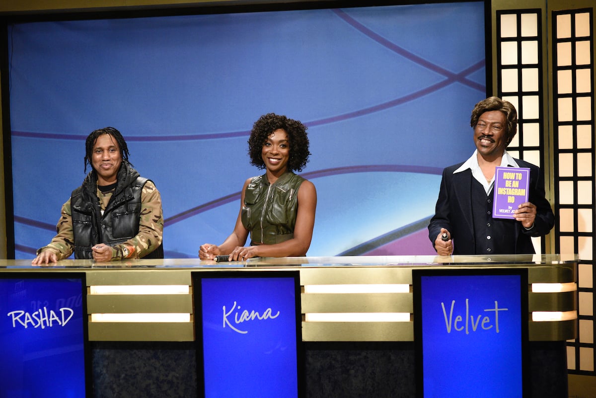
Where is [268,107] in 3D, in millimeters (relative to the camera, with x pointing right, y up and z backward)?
(-281, 890, -4980)

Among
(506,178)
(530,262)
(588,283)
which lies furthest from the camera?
(588,283)

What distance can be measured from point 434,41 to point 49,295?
153 inches

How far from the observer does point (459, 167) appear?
271 cm

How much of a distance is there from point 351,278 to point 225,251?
0.93 metres

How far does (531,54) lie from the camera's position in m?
4.21

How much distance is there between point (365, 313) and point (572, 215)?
111 inches

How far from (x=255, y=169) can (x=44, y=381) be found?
10.2 ft

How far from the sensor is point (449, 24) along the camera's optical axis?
468cm

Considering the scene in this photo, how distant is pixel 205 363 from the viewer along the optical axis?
2.13 meters

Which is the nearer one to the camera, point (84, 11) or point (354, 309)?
point (354, 309)

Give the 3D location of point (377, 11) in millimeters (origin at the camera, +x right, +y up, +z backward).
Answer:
(739, 1741, -4770)

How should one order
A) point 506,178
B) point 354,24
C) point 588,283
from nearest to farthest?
point 506,178
point 588,283
point 354,24

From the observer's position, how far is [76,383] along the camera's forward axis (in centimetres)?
218

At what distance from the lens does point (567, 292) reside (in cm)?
196

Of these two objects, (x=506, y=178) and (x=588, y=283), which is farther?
(x=588, y=283)

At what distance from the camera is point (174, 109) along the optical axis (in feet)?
16.6

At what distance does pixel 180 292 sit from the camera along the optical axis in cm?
211

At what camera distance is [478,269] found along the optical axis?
1.99 m

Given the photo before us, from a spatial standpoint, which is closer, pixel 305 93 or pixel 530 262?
pixel 530 262

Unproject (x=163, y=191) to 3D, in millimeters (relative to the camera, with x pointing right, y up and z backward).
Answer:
(-1333, 79, -5105)

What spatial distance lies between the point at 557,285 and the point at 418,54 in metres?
3.23

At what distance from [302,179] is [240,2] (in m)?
2.61
